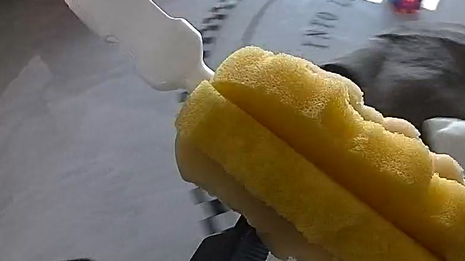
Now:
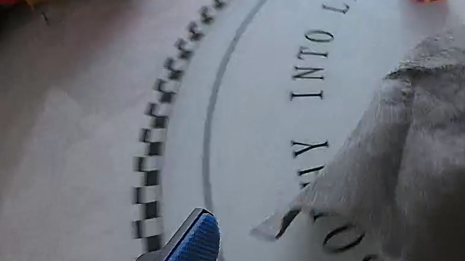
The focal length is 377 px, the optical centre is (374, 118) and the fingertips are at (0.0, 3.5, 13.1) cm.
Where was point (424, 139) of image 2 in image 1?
[394, 66]
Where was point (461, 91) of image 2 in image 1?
[421, 48]
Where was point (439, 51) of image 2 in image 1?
[409, 29]
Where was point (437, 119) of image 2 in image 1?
[404, 59]
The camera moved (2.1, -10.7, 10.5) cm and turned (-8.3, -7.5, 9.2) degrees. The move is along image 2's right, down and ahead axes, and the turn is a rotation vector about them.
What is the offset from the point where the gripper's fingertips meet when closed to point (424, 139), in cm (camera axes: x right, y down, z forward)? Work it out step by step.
In image 1: (394, 66)
Lens distortion: small
Without the rotation = (394, 66) rotated by (8.3, 7.5, -9.2) degrees = (432, 1)
Disparity in y = 1 - 139 = -138 px
Pixels from centre = 1 - 118 = -117 px
Depth = (focal length · move down - pixels from centre · move ahead) / disparity = (377 · (-10.7) - (-117) · 10.5) / (-138) = (-4033.9 - (-1228.5)) / (-138) = -2805.4 / (-138) = 20.3 cm
Right of the camera = (x - centre x) · depth / focal length = (424 - 374) · 20.3 / 377 = 2.7 cm
Down from the camera = (y - centre y) · depth / focal length = (139 - 118) · 20.3 / 377 = 1.1 cm
Offset = (right, down, depth) - fingertips = (2.7, 1.1, 20.3) - (0.0, 3.5, 13.1) = (2.7, -2.4, 7.2) cm
Is that point where the fingertips would close? no
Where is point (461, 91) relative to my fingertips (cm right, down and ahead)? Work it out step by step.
In image 1: (421, 48)
Lens distortion: small
Without the rotation = (421, 48) rotated by (8.3, 7.5, -9.2) degrees = (458, -24)
Disparity in y = -24 - 91 = -115 px
Pixels from centre = -24 - 118 = -142 px
Depth = (focal length · move down - pixels from centre · move ahead) / disparity = (377 · (-10.7) - (-142) · 10.5) / (-115) = (-4033.9 - (-1491)) / (-115) = -2542.9 / (-115) = 22.1 cm
Right of the camera ≈ 5.2 cm
Down from the camera ≈ -1.7 cm
Offset = (right, down, depth) - fingertips = (5.2, -1.7, 22.1) - (0.0, 3.5, 13.1) = (5.2, -5.2, 9.0) cm
Is that point where the fingertips would close? no
